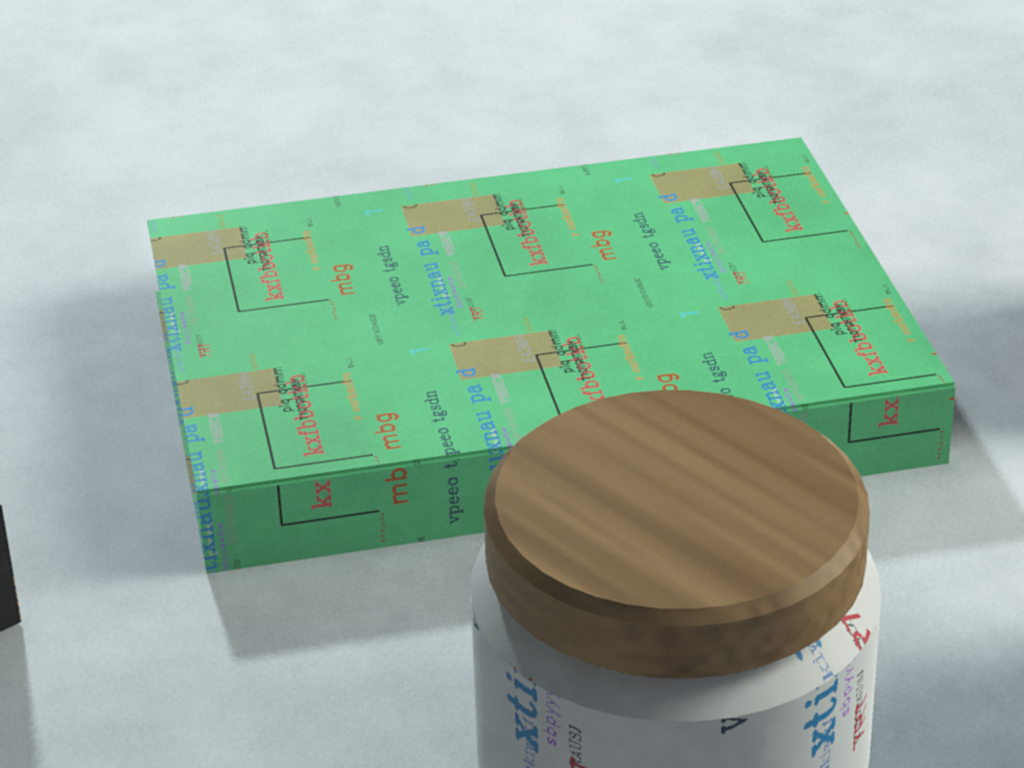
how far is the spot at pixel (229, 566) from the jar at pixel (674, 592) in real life Looks like 21.9 centimeters.
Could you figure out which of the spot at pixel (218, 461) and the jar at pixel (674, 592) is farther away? The spot at pixel (218, 461), I'd say.
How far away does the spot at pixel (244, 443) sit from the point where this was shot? Roughly 62.2 centimeters.
